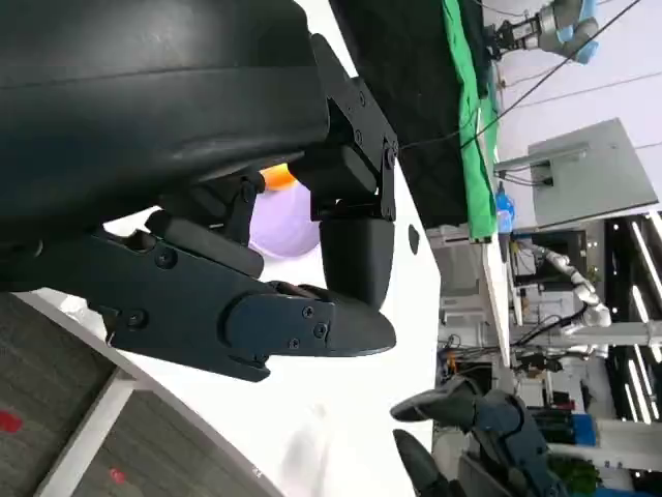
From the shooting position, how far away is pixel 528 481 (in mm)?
249

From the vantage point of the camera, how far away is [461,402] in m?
0.26

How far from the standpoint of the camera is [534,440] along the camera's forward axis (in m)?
0.26

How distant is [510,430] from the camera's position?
0.837 feet
